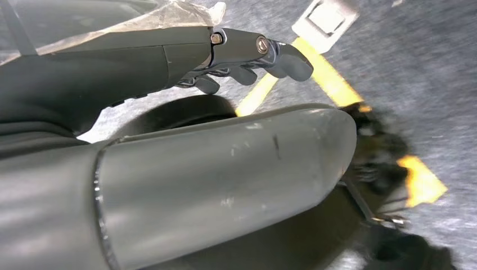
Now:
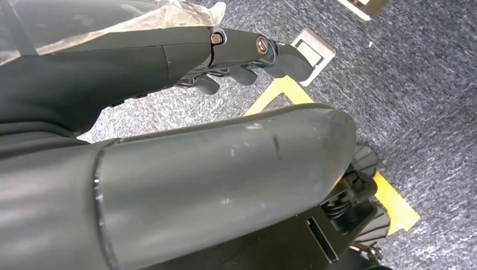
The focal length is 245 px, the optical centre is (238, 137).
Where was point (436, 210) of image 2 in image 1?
[466, 181]
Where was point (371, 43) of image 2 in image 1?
[401, 0]
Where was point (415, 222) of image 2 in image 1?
[442, 194]
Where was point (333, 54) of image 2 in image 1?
[356, 15]
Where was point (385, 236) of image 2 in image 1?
[406, 209]
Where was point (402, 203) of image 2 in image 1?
[427, 174]
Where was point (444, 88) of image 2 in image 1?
out of view
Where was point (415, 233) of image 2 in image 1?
[441, 206]
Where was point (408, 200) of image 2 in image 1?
[435, 171]
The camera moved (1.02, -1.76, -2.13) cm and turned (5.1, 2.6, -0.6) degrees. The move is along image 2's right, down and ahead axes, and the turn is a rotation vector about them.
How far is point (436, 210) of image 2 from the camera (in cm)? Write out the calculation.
Match in image 1: (466, 181)
Lens distortion: small
Without the rotation = (466, 181) rotated by (-5.1, -2.6, 0.6) degrees = (450, 204)
Disparity in x = 450 - 436 = 14 px
Pixels from centre = 450 - 238 = 212 px
Depth = (focal length * move right - pixels from centre * move ahead) / disparity = (245 * 1.02 - 212 * (-2.13)) / 14 = (249.9 - (-451.56)) / 14 = 701.46 / 14 = 50.1 cm
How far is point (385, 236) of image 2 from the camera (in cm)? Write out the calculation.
Match in image 1: (406, 209)
Lens distortion: small
Without the rotation = (406, 209) rotated by (-5.1, -2.6, 0.6) degrees = (394, 233)
Disparity in x = 394 - 385 = 9 px, too small to triangulate
Depth by eye: about 53.6 cm
